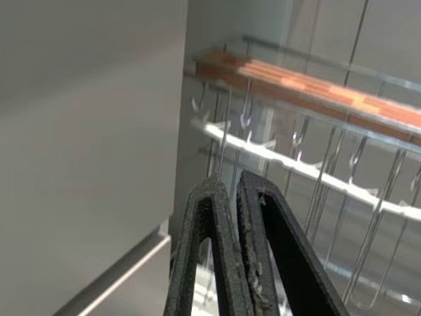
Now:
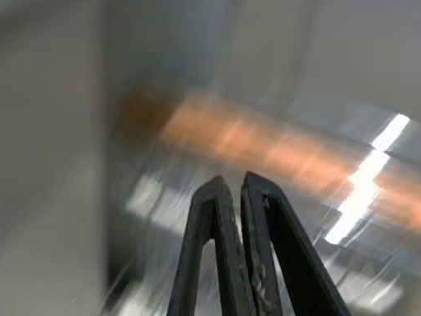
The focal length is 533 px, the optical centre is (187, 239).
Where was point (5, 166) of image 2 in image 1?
[119, 20]
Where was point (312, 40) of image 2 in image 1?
[372, 47]
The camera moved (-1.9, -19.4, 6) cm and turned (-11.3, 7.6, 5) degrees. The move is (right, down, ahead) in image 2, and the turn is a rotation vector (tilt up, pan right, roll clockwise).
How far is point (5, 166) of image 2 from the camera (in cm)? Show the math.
In image 1: (119, 20)
Lens distortion: small
Without the rotation = (119, 20) rotated by (11.3, -7.6, -5) degrees = (6, -114)
Shift in y = -114 - 166 = -280 px
Pixels from centre = -114 - 239 = -353 px
Depth = (focal length * move down - pixels from centre * move ahead) / shift = (533 * (-19.4) - (-353) * 6) / (-280) = (-10340.2 - (-2118)) / (-280) = -8222.2 / (-280) = 29.4 cm
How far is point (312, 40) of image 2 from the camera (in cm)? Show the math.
In image 1: (372, 47)
Lens distortion: small
Without the rotation = (372, 47) rotated by (11.3, -7.6, -5) degrees = (287, -87)
Shift in y = -87 - 40 = -127 px
Pixels from centre = -87 - 239 = -326 px
Depth = (focal length * move down - pixels from centre * move ahead) / shift = (533 * (-19.4) - (-326) * 6) / (-127) = (-10340.2 - (-1956)) / (-127) = -8384.2 / (-127) = 66.0 cm
